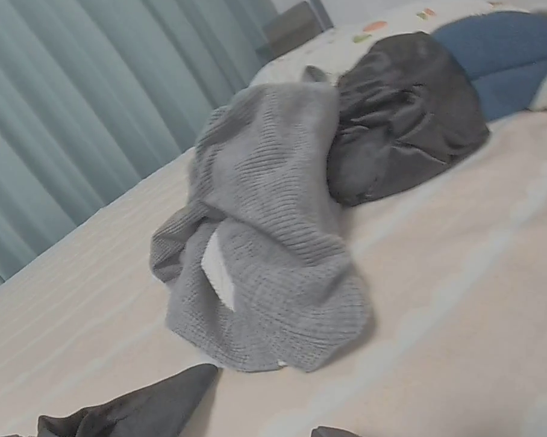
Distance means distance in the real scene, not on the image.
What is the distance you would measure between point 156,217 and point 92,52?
99.1 centimetres

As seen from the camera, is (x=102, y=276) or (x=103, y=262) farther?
(x=103, y=262)

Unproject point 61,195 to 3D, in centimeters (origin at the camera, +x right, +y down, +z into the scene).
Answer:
(-86.1, -13.1, 110.2)

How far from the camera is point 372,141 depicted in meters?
0.266

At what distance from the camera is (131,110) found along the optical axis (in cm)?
116.8

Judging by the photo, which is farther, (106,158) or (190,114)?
(190,114)

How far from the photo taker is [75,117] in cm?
107.1

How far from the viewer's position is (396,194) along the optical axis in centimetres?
27.0

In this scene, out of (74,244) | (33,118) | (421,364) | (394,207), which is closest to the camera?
(421,364)

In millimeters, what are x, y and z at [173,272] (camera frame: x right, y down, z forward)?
(-91, 50, 278)

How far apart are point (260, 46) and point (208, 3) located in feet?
0.981

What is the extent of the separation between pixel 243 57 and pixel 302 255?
4.837 ft

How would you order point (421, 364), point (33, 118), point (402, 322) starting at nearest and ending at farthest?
1. point (421, 364)
2. point (402, 322)
3. point (33, 118)

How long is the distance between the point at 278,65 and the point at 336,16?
39.3 cm

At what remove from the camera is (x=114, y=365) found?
8.21 inches

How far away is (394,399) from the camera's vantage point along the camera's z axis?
12.7 cm

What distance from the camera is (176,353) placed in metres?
0.198

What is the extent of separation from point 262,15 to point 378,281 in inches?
61.24

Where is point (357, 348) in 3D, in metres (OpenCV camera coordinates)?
(0.046, 0.064, 0.157)

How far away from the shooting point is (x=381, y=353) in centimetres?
15.0

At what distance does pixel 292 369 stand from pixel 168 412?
70mm

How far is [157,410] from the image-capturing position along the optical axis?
13.6 cm

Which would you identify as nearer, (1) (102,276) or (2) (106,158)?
(1) (102,276)
